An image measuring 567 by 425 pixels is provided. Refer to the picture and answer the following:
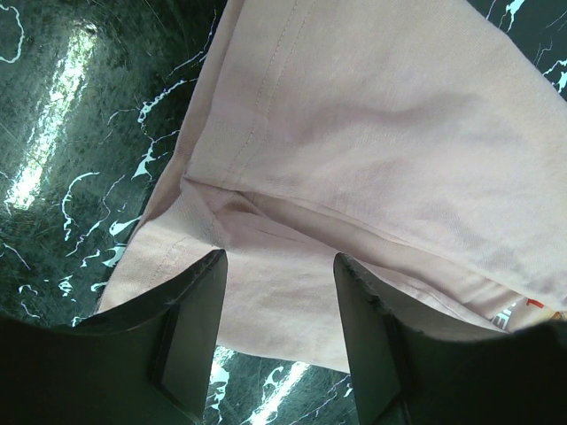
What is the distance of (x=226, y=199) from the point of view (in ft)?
0.580

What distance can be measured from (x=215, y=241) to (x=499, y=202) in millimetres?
196

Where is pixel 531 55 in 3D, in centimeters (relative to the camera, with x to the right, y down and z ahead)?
(14.0, -9.1, 19.4)

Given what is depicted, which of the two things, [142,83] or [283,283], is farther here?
[283,283]

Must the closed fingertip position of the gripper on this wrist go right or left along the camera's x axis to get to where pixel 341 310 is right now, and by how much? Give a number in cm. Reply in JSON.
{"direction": "right", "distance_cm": 2.4}

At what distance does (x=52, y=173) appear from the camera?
152mm

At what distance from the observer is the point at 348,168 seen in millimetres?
191

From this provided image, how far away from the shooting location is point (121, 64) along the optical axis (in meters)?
0.140

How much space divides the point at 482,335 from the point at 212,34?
145 millimetres

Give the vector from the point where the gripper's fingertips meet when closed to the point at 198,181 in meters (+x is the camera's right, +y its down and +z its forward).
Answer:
(-0.040, -0.036, 0.017)

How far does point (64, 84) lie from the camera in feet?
0.452

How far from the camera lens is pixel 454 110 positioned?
0.193m

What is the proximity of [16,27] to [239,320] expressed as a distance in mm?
181

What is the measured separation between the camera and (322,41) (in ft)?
0.515

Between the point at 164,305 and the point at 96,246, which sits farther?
the point at 96,246

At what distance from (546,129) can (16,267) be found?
0.314 metres

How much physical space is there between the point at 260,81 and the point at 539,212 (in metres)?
0.233

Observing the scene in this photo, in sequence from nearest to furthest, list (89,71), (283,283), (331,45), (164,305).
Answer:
(164,305) < (89,71) < (331,45) < (283,283)

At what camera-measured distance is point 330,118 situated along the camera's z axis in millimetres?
176

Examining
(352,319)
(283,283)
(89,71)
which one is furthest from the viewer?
(283,283)

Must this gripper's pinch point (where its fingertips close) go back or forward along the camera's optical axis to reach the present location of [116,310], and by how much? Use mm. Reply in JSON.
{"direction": "back", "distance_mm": 67}

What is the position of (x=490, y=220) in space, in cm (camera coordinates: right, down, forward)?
(14.7, 0.4, 24.5)

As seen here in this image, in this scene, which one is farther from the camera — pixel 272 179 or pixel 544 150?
pixel 544 150

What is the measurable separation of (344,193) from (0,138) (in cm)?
16.2

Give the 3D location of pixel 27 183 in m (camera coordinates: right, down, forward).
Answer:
(-0.114, -0.014, 0.151)

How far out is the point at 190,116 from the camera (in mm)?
156

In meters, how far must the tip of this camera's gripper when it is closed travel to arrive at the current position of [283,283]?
0.073
